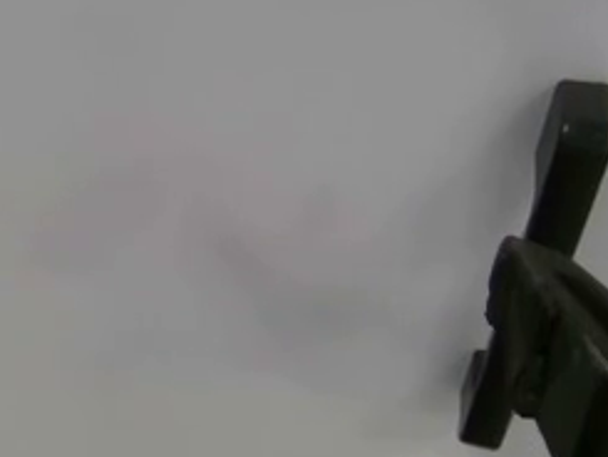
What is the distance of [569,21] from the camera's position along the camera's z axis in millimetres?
195

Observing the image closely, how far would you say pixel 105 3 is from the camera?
8.36 inches

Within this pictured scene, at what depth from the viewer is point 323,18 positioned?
0.204 m

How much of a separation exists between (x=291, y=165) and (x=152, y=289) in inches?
2.72

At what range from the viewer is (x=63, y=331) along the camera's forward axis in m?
0.286

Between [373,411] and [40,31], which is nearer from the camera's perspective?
[40,31]

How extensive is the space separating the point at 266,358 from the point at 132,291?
0.163 ft

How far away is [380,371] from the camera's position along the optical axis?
0.262m

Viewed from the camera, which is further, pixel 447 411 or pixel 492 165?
pixel 447 411

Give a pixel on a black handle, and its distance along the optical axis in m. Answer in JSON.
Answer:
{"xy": [574, 155], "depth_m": 0.191}

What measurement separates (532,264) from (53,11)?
0.149 m

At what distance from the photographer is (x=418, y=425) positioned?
271 millimetres

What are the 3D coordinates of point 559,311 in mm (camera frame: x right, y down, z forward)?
(33, 11, 117)

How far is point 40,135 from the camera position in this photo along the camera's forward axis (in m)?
0.240

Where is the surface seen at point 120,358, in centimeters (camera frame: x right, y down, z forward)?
(-6.7, 4.7, 28.7)

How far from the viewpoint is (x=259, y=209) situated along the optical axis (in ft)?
0.783

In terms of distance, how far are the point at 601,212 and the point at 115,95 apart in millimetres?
129
